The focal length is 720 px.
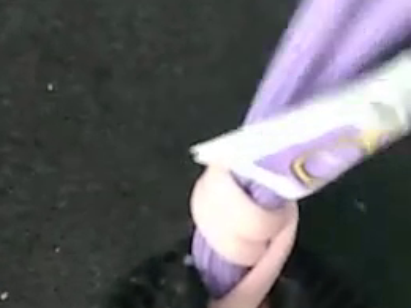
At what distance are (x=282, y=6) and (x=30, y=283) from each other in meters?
0.085

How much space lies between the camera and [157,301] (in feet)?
0.368

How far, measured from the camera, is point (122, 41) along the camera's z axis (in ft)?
0.417

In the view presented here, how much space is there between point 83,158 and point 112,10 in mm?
32

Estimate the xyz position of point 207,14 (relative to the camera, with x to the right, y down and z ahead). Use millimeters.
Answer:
(0, -23, 122)

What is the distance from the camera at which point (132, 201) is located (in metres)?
0.145

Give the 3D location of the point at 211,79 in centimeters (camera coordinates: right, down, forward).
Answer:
(0.1, -1.3, 12.8)

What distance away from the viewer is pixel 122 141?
0.138 meters

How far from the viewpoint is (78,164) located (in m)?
0.143

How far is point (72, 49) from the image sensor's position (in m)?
0.130

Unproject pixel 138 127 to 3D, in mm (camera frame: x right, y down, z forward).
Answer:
(-12, -5, 136)

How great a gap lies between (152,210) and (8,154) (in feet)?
0.097

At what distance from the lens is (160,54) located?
12.7cm

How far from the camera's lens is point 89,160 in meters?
0.142

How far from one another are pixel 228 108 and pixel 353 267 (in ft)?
0.143

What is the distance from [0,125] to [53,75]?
0.053 feet

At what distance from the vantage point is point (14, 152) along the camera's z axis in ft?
0.471

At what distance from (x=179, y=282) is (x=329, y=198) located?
0.037 meters
